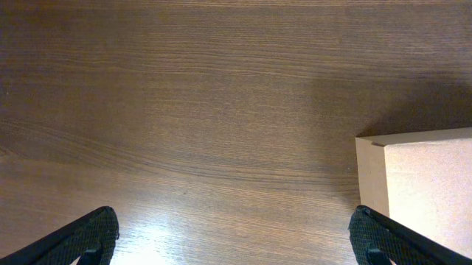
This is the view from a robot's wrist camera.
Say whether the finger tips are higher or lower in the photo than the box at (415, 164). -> lower
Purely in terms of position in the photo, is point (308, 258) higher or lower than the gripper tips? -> lower
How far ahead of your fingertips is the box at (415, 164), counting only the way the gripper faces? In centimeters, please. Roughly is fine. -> 13 cm
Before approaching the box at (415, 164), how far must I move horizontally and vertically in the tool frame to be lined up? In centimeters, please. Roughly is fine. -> 18 cm right; 6 cm down
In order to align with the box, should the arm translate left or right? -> right
